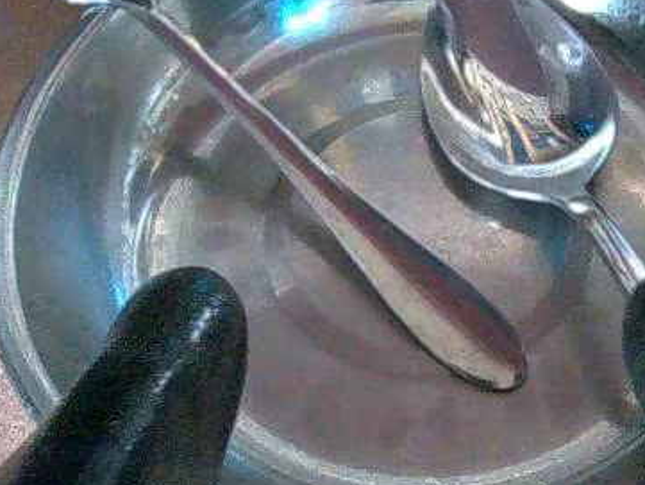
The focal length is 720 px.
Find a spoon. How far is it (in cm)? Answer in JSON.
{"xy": [522, 90], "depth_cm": 16.1}
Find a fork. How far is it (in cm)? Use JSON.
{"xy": [342, 212], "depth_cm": 15.1}
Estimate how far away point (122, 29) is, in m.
0.158
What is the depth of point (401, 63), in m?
0.178
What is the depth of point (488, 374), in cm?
14.1
